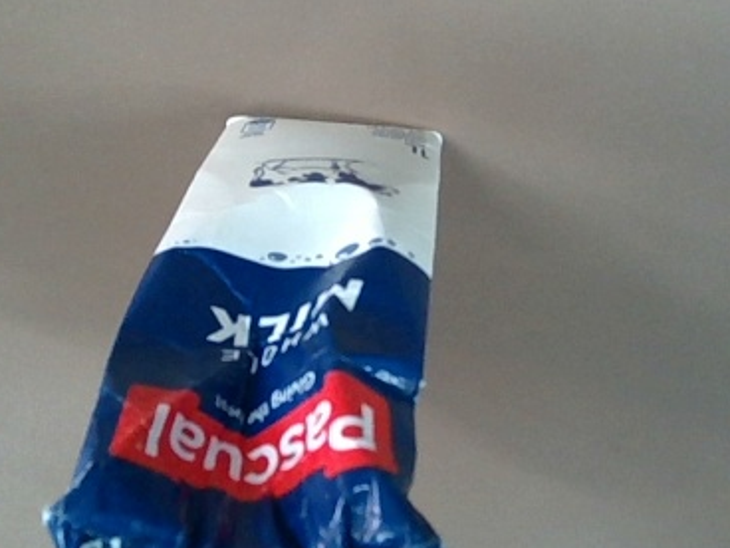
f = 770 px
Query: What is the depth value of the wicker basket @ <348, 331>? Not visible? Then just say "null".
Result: null
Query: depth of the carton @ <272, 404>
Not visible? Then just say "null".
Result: 129 mm.
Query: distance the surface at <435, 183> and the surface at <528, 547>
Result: 204 mm.
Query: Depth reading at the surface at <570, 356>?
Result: 299 mm.
